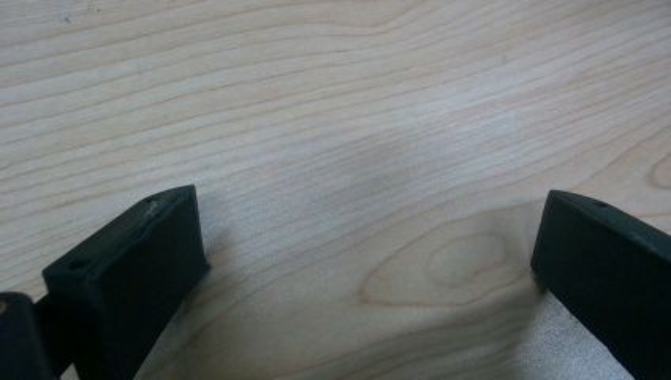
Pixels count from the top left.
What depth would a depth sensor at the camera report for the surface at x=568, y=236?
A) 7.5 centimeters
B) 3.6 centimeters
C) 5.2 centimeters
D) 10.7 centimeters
A
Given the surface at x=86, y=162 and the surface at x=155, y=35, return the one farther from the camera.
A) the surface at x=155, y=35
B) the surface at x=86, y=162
A
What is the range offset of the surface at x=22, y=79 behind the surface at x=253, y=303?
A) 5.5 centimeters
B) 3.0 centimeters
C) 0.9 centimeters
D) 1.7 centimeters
B
